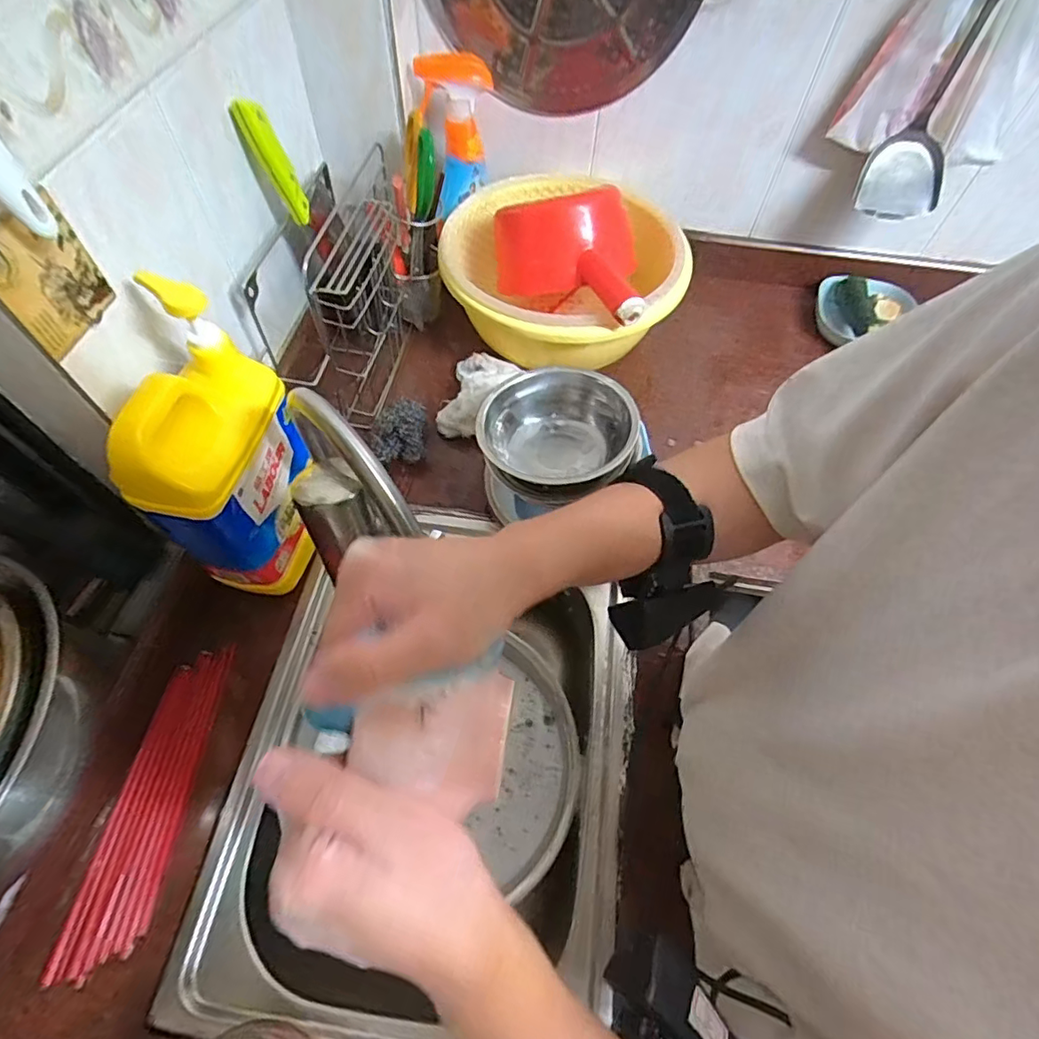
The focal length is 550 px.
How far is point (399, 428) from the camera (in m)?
0.664
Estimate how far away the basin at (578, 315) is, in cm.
75.6
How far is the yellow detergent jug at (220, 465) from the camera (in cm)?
49.9
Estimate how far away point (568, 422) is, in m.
0.520
